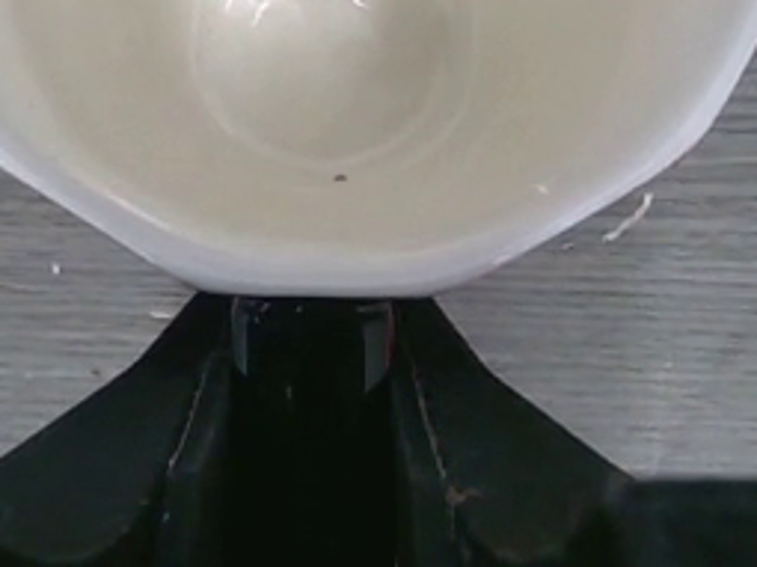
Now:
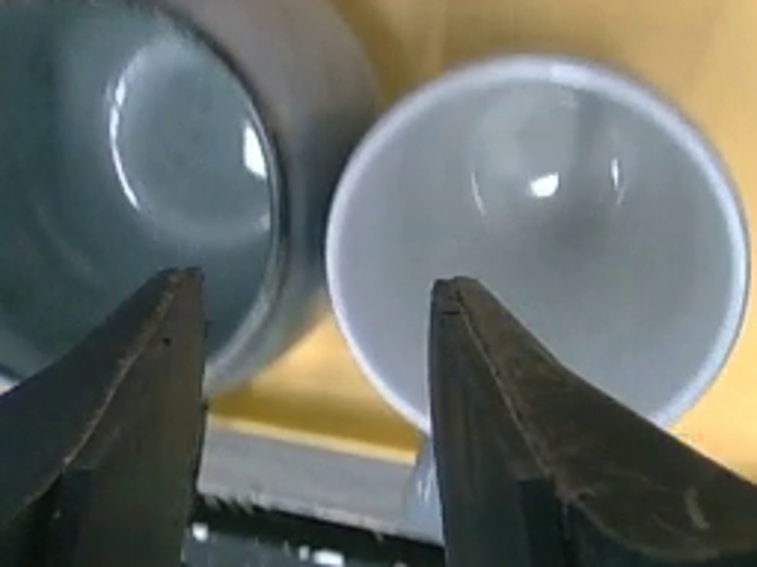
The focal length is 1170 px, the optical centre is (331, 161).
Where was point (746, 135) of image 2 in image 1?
out of view
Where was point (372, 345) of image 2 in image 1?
out of view
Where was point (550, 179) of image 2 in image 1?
out of view
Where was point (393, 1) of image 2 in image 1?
out of view
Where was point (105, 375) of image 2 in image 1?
on the gripper
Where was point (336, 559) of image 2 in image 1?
out of view
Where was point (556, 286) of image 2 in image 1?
out of view
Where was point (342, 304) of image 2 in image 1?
out of view
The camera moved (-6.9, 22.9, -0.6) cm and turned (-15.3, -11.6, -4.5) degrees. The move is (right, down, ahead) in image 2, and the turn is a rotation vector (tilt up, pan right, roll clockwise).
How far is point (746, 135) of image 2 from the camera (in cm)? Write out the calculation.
Same point in image 1: out of view, so can't triangulate
Depth ~ 26.4 cm
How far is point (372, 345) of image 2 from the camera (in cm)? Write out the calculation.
Same point in image 1: out of view, so can't triangulate
Depth ~ 20.5 cm
